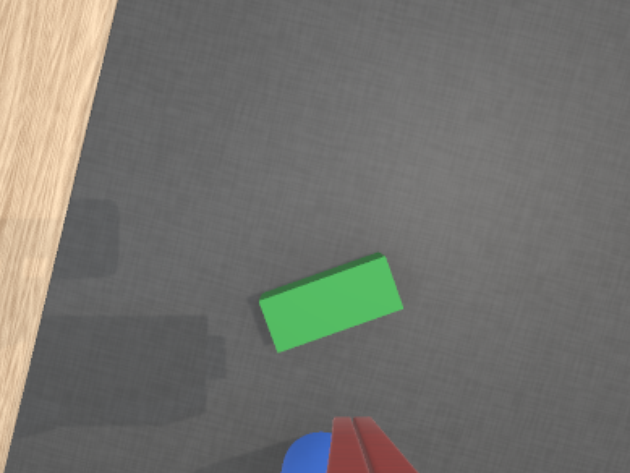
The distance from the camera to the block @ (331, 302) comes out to 22.5 cm.
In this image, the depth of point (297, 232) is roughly 24.1 cm.
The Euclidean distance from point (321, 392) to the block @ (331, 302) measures 6.3 cm.
